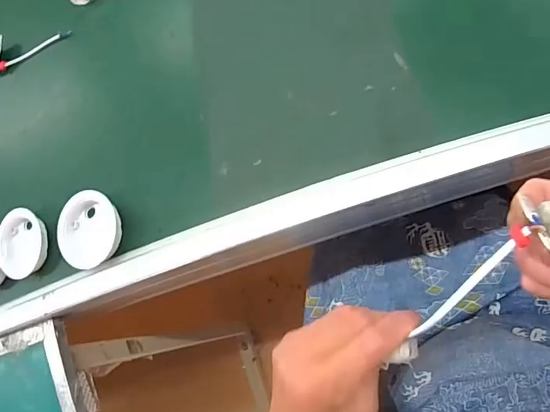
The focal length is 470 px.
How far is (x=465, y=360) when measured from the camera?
1.323ft

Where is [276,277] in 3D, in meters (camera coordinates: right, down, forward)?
(0.002, 0.170, 1.120)

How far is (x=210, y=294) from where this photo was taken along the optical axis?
1.21 meters

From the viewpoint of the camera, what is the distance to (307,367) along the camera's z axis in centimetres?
26.0

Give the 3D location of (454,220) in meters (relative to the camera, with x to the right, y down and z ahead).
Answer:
(0.252, 0.017, 0.631)

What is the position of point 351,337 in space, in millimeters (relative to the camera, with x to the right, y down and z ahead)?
(43, 76, 263)

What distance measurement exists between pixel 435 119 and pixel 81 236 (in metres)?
0.35

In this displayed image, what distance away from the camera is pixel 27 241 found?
1.506ft

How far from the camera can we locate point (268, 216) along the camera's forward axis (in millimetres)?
391

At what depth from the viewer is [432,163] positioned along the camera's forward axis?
1.182 feet

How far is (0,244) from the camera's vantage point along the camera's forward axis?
46.1 centimetres

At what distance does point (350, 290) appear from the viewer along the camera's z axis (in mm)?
563

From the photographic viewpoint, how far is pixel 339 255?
0.60 metres
